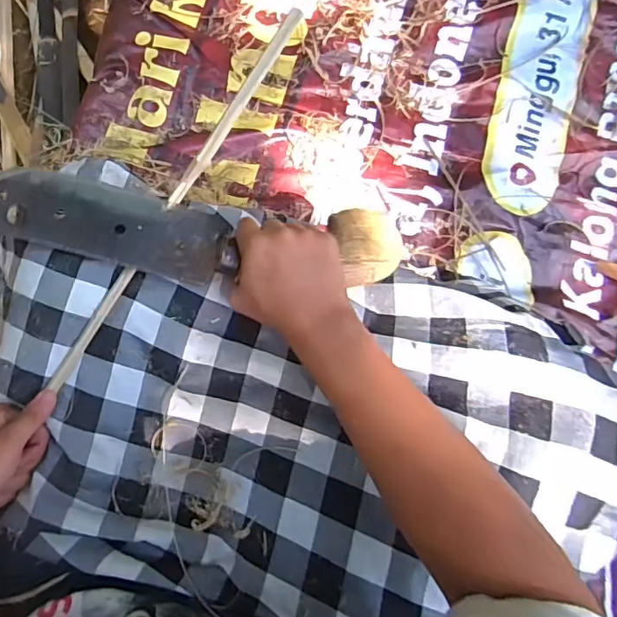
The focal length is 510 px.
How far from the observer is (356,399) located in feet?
1.30

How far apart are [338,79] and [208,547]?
21.87 inches

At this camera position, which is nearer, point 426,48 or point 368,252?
point 368,252

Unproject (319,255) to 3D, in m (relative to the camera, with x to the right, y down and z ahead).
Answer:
(0.005, -0.045, 0.421)

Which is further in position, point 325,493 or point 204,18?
point 204,18

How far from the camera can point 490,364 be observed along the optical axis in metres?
0.47

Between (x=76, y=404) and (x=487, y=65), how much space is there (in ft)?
2.15

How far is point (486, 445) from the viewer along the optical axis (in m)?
0.45

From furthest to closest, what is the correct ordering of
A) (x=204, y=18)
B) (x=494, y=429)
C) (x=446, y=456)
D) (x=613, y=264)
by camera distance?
1. (x=613, y=264)
2. (x=204, y=18)
3. (x=494, y=429)
4. (x=446, y=456)

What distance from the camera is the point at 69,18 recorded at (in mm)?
860

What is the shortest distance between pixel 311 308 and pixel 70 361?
0.693 feet

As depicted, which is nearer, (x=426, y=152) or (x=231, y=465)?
(x=231, y=465)

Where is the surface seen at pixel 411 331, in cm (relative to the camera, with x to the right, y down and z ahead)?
(8.5, 1.6, 50.1)

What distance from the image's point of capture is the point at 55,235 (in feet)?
1.32

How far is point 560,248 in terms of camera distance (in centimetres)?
73.0

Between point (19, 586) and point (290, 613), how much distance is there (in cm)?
21.9

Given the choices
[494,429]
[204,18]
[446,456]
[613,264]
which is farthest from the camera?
[613,264]

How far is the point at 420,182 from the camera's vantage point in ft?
2.20

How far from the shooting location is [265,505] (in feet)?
1.55

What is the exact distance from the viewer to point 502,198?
2.246ft

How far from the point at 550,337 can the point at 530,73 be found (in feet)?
1.36

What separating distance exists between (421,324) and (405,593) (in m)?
0.21

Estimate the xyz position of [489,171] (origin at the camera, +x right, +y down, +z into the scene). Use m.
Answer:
(0.218, -0.178, 0.689)
